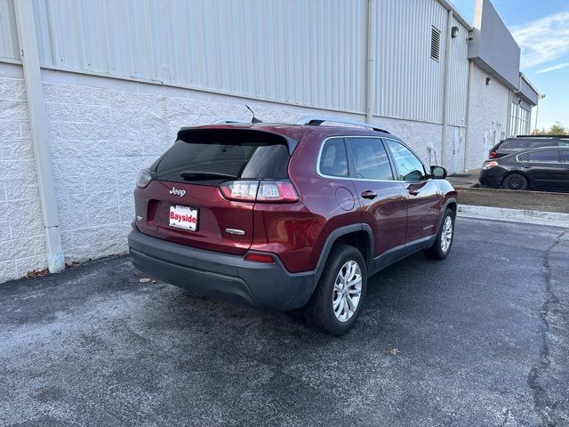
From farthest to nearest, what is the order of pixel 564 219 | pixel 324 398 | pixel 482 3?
pixel 482 3 → pixel 564 219 → pixel 324 398

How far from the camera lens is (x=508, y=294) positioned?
4457 mm

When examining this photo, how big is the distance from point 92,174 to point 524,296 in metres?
5.39

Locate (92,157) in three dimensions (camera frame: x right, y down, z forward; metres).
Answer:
(-2.50, -0.74, 5.28)

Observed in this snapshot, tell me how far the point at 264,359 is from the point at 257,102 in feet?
17.6

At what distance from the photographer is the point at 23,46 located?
176 inches

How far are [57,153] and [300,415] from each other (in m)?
4.26

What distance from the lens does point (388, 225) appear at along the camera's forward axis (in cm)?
400

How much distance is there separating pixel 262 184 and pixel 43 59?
361 centimetres

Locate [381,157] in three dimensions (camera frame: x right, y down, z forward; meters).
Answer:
(1.00, -0.57, 4.16)

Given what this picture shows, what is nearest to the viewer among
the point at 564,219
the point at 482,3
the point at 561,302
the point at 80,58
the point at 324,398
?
the point at 324,398

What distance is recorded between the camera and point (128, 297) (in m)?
4.24

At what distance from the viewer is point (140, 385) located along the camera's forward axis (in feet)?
9.02

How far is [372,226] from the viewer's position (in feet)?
12.1

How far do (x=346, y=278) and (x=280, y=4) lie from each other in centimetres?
621

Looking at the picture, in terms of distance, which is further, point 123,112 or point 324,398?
point 123,112

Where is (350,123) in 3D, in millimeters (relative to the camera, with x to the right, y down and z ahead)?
(761, -1036, 4641)

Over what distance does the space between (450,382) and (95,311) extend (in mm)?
3181

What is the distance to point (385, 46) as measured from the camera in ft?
38.2

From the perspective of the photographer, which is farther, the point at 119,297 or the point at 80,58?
the point at 80,58

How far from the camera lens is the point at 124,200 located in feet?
18.6

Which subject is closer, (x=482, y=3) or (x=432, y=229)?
(x=432, y=229)

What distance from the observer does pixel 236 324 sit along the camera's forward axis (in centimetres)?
363
